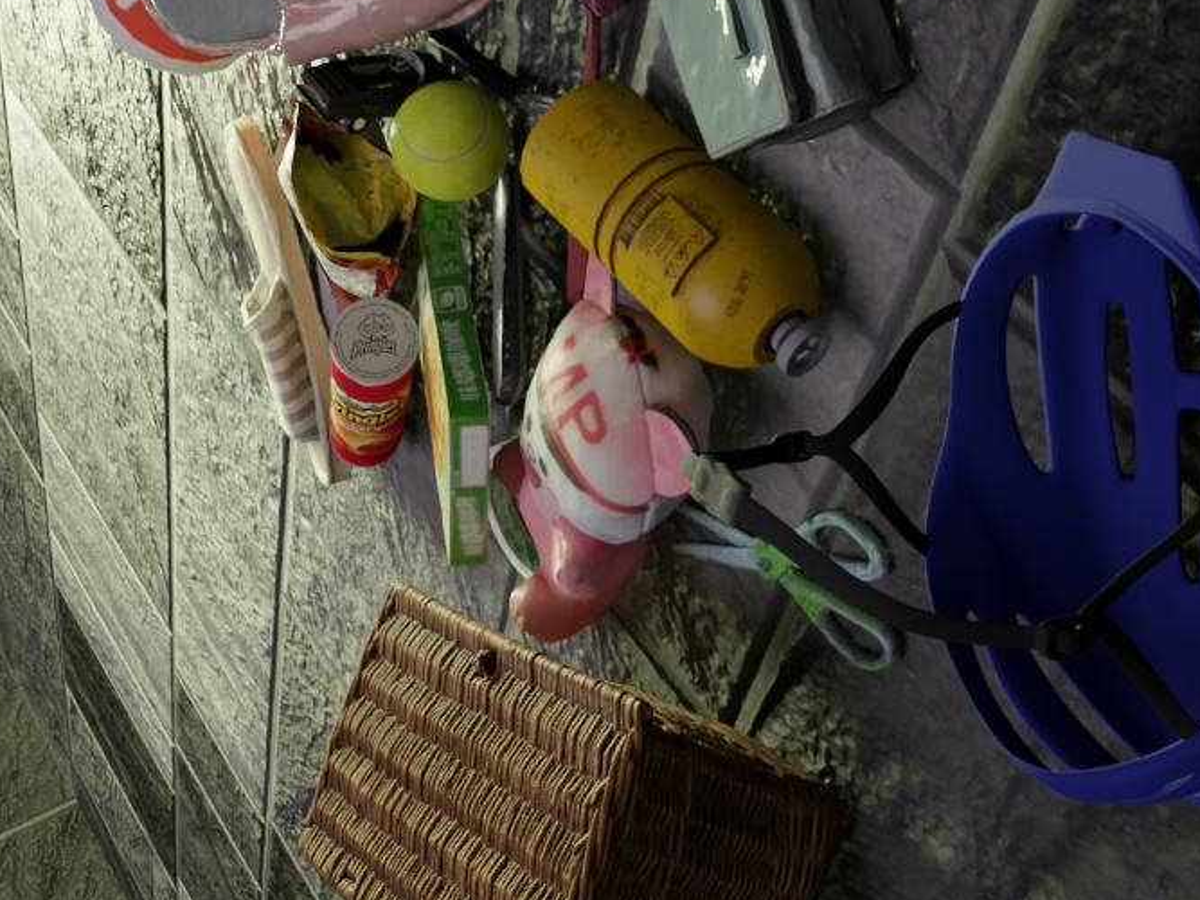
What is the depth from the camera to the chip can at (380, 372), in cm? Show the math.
Edge pixels: (371, 298), (371, 467)
True size parallel to the image plane ≈ 10.7 cm
Apparent size = 467 - 298 = 169 px
Focal length ≈ 1650 px
Depth = focal length * true size / apparent size = 1650 * 10.7 / 169 = 104.5 cm
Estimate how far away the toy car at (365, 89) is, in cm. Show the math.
Edge pixels: (302, 103), (452, 71)
True size parallel to the image plane ≈ 8.5 cm
Apparent size = sqrt((452 - 302)^2 + (103 - 71)^2) = 153 px
Depth = focal length * true size / apparent size = 1650 * 8.5 / 153 = 91.7 cm
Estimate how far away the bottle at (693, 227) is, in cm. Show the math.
Edge pixels: (543, 112), (820, 358)
True size parallel to the image plane ≈ 16.6 cm
Apparent size = sqrt((820 - 543)^2 + (358 - 112)^2) = 370 px
Depth = focal length * true size / apparent size = 1650 * 16.6 / 370 = 74.0 cm
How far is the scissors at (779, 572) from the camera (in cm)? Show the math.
Edge pixels: (683, 506), (904, 650)
True size parallel to the image plane ≈ 13.0 cm
Apparent size = sqrt((904 - 683)^2 + (650 - 506)^2) = 264 px
Depth = focal length * true size / apparent size = 1650 * 13.0 / 264 = 81.2 cm
